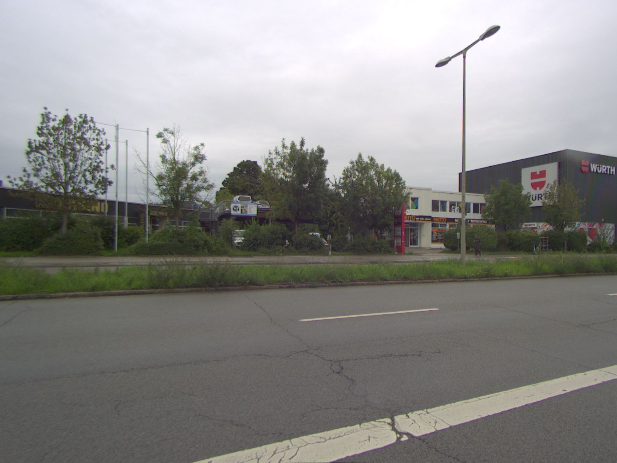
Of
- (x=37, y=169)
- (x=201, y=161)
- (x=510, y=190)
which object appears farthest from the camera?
(x=510, y=190)

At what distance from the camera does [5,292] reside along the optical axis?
8.18m

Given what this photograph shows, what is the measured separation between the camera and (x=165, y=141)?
26468 millimetres

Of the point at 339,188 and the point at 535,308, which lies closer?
the point at 535,308

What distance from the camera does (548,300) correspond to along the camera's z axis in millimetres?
8910

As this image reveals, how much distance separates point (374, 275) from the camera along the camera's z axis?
11.4 meters

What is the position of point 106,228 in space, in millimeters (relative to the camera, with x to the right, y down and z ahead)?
(-13586, -162, 26594)

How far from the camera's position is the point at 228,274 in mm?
9878

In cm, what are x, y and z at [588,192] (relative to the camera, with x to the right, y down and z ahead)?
(3715, -499, 4809)

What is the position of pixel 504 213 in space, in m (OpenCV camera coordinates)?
(20.36, -1.83, 38.22)

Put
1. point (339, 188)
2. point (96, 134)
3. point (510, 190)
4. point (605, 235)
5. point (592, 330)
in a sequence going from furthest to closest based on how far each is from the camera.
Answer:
point (605, 235), point (510, 190), point (339, 188), point (96, 134), point (592, 330)

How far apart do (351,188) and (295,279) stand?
72.9 feet

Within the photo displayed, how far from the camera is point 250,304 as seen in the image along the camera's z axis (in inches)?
313

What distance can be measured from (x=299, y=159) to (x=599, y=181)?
45276 millimetres

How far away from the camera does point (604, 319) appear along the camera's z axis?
6.96m

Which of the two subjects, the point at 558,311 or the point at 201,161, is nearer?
the point at 558,311

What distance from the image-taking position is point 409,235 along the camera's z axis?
170 ft

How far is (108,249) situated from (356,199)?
1854cm

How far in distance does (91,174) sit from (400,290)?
2223 centimetres

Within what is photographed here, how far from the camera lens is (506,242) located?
129 feet

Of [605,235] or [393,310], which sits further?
[605,235]

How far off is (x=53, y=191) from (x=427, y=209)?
40.8 metres

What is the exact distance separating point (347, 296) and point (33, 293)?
21.9 ft
